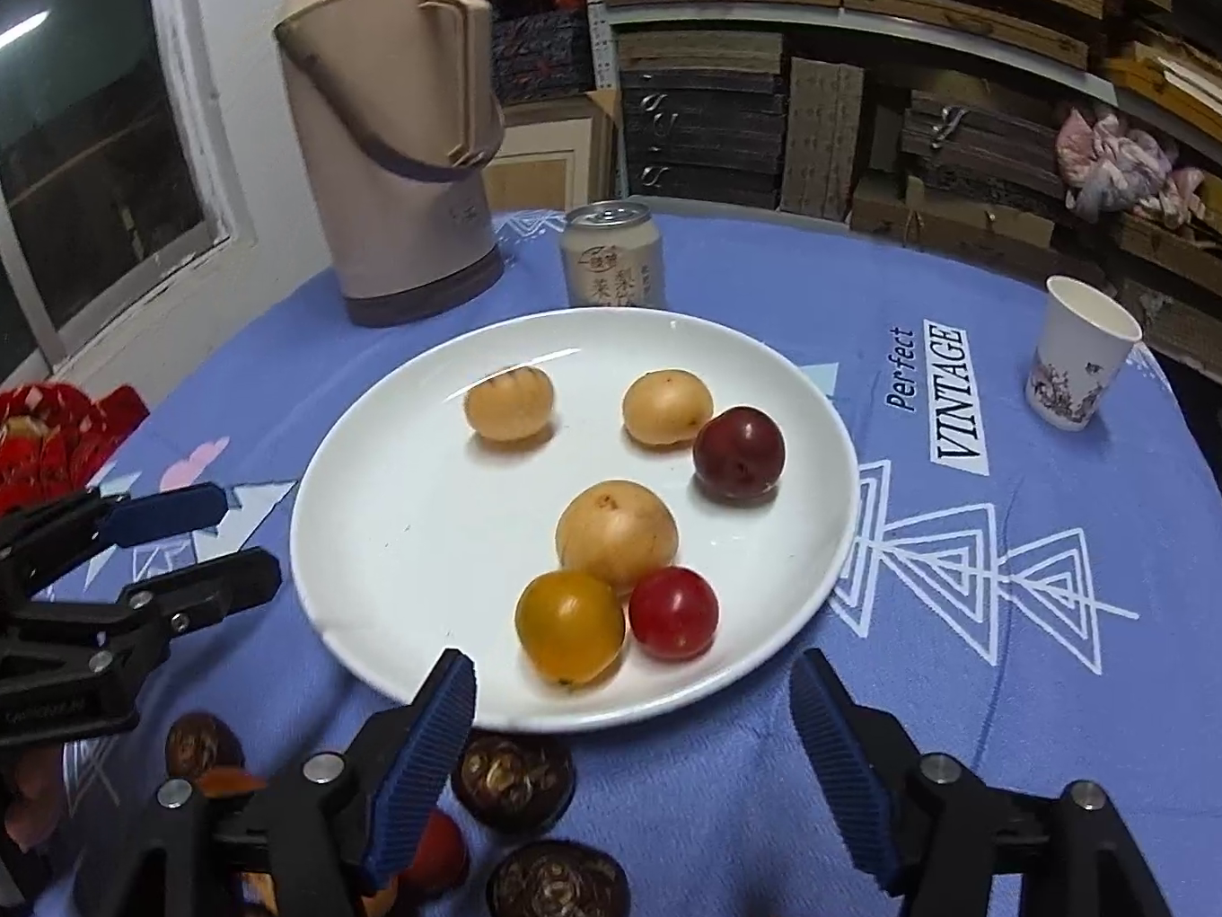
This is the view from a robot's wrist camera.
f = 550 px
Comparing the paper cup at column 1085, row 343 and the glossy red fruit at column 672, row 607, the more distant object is the paper cup.
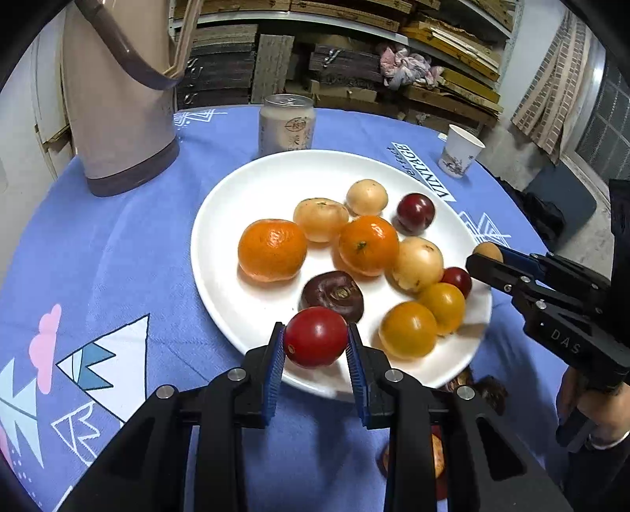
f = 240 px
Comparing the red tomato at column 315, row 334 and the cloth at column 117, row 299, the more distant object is the cloth.
